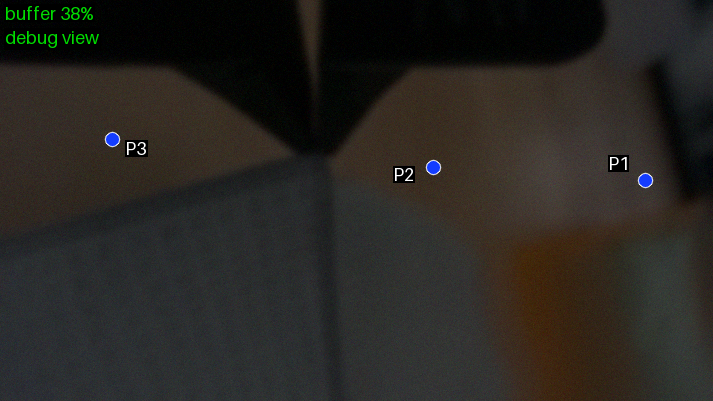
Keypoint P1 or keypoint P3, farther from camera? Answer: Keypoint P1 sits farther back.
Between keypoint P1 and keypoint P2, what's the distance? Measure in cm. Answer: About 31.0 centimeters apart.
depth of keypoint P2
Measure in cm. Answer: It's 24.0 centimeters away.
